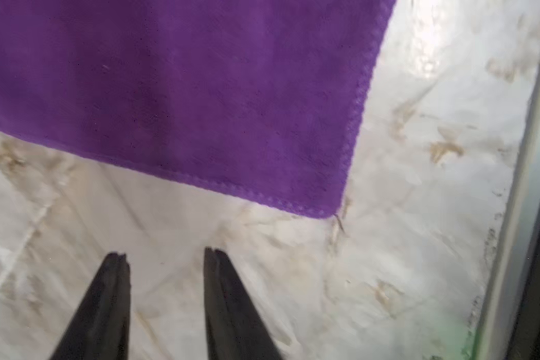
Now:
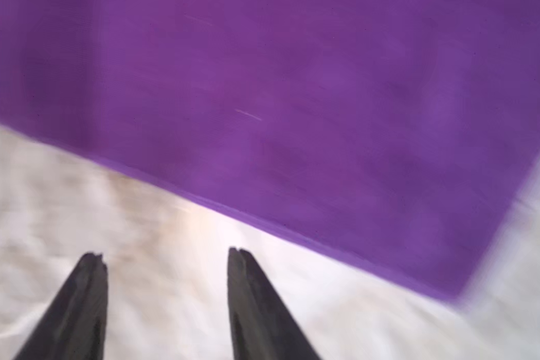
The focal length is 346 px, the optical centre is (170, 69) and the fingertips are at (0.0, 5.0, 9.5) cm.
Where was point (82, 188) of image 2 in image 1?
out of view
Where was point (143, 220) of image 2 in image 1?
[37, 199]
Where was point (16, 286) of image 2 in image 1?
out of view
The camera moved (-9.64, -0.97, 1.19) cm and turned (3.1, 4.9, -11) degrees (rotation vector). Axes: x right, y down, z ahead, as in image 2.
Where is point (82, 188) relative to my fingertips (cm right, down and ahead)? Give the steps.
Match in image 1: out of view, so can't triangulate
Depth ~ 19.2 cm
Right of the camera ~ -4.9 cm
Down from the camera ~ 6.2 cm
Offset = (right, down, depth) - fingertips = (-4.9, 6.2, 19.2) - (0.0, 5.0, 9.5) = (-4.9, 1.2, 9.7) cm
Is that point where the fingertips would close? no
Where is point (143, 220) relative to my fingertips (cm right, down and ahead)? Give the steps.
Match in image 1: (37, 199)
Lens distortion: small
Without the rotation = (37, 199) rotated by (-3.1, -4.9, 11) degrees = (-27, 194)
Parallax in x = -27 - 143 = -170 px
Pixels from centre = -27 - 170 = -197 px
Depth = (focal length * move right - pixels from centre * move ahead) / parallax = (346 * (-9.64) - (-197) * 1.19) / (-170) = (-3335.44 - (-234.43)) / (-170) = -3101.01 / (-170) = 18.2 cm
Right of the camera ~ -1.4 cm
Down from the camera ~ 7.5 cm
Offset = (right, down, depth) - fingertips = (-1.4, 7.5, 18.2) - (0.0, 5.0, 9.5) = (-1.4, 2.5, 8.7) cm
Is that point where the fingertips would close? no
